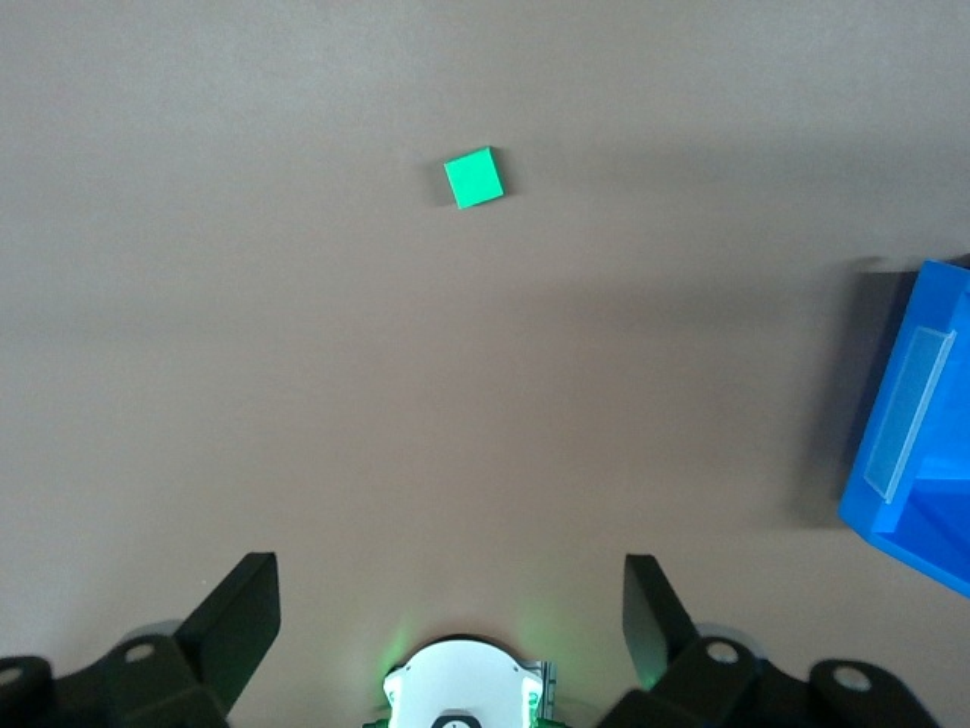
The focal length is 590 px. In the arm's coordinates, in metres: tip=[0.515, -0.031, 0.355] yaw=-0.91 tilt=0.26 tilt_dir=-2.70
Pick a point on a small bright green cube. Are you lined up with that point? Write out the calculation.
Small bright green cube: at (473, 175)
Going straight down, the gripper lands at: (499, 301)
Gap right in the image ≈ -0.016 m
Gap up in the image ≈ 0.105 m
Image right, in the arm's axes = (cos(yaw), sin(yaw)) = (cos(-0.91), sin(-0.91)) = (0.614, -0.790)
Image up, in the arm's axes = (-sin(yaw), cos(yaw)) = (0.790, 0.614)
Move = gap right × image right + gap up × image up = -0.016 × (0.614, -0.790) + 0.105 × (0.790, 0.614) = (0.073, 0.077) m
New position = tip + move = (0.515, -0.031) + (0.073, 0.077) = (0.588, 0.046) m
Distance to move = √(0.073² + 0.077²) = 0.106 m
Lined up (within 0.02 m)? 0.106 ≥ 0.02, so no
